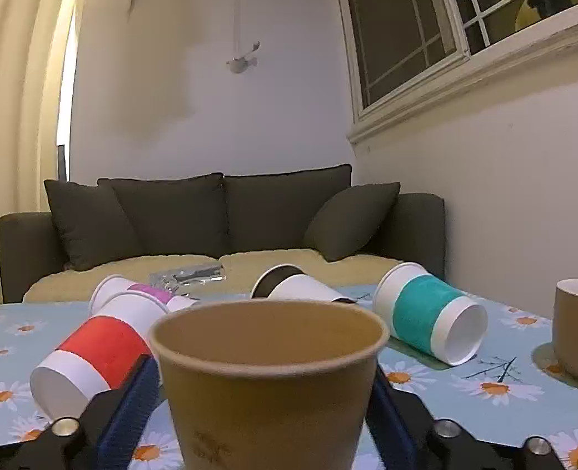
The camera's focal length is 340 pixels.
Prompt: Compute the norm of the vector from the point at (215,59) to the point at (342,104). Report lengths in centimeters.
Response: 64.9cm

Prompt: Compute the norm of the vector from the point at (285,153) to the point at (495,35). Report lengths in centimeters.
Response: 106.1cm

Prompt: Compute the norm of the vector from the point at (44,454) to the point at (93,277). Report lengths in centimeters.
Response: 92.5cm

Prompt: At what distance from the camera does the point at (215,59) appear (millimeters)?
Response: 1479mm

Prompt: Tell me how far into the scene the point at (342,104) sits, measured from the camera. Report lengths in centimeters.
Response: 160.6cm

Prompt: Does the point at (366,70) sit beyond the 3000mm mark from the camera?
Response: nope

